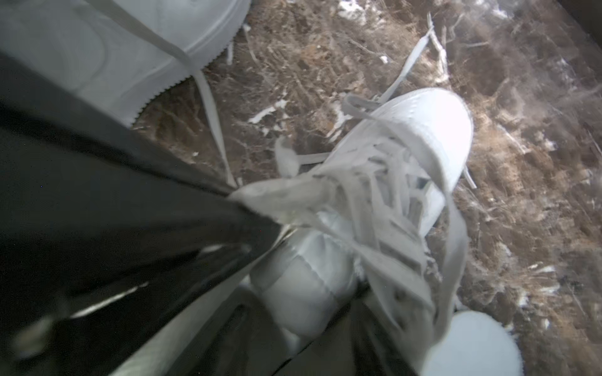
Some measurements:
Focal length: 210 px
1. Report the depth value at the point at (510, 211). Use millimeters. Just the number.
216
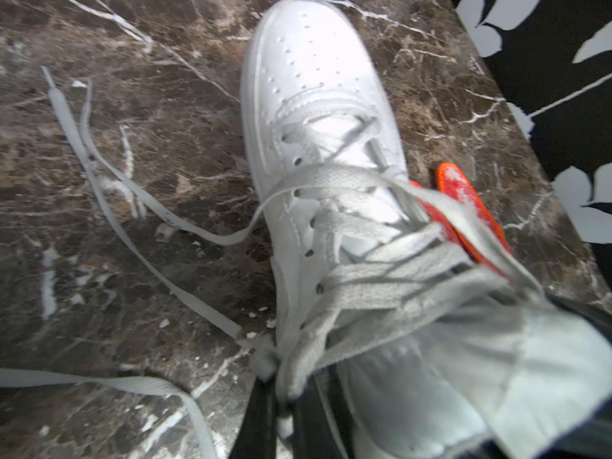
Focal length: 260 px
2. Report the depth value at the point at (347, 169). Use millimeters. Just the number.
105
